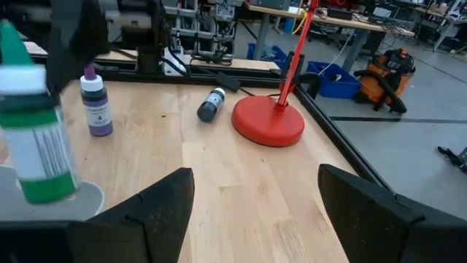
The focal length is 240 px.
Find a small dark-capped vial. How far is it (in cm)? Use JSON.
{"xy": [211, 106], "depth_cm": 44.4}
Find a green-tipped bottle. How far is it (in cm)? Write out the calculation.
Location: (31, 114)
Opposite edges: (7, 21), (52, 201)
Size in the image = √((52 - 7)² + (201 - 21)²) = 186 px
Real size ≈ 12.1 cm
Distance = focal length · real size / size in the image = 240 · 12.1 / 186 = 15.6 cm
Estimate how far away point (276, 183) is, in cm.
36.3
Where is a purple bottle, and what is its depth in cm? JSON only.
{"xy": [95, 98], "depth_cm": 33.5}
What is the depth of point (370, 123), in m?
2.339
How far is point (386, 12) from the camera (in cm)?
326.7
